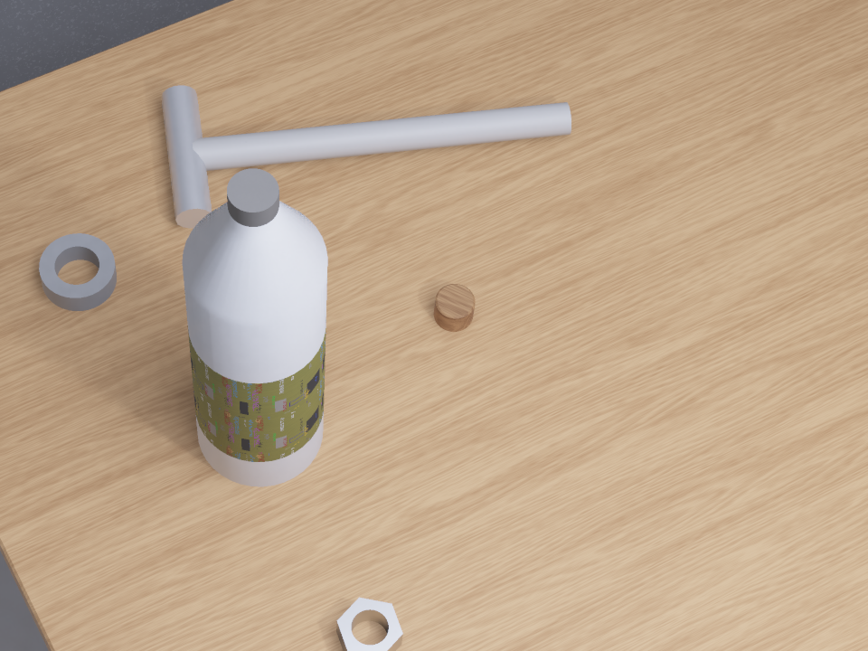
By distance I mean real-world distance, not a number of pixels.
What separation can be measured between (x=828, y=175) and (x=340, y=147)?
1.225ft

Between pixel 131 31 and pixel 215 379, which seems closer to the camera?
pixel 215 379

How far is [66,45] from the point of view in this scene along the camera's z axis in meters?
1.976

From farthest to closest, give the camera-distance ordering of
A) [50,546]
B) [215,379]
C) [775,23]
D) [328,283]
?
[775,23] → [328,283] → [50,546] → [215,379]

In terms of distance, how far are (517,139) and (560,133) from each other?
33 mm

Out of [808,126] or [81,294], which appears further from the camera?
[808,126]

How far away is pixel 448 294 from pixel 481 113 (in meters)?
0.159

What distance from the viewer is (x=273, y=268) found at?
4.111ft

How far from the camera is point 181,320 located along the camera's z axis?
1533mm

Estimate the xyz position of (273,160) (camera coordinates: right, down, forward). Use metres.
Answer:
(-0.120, -0.123, 1.587)

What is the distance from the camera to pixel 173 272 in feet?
5.092

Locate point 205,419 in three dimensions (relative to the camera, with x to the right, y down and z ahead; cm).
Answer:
(-15.2, 6.2, 141.9)

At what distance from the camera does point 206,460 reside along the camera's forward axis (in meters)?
1.481

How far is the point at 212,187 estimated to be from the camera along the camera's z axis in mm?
1589

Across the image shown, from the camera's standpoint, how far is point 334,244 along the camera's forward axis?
61.87 inches

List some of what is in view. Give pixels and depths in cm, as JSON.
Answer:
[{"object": "nut", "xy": [369, 614], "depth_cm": 142.0}, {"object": "hammer", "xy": [328, 141], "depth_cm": 158.7}]

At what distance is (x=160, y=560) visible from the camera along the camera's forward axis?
1.443 meters

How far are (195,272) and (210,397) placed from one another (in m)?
0.133
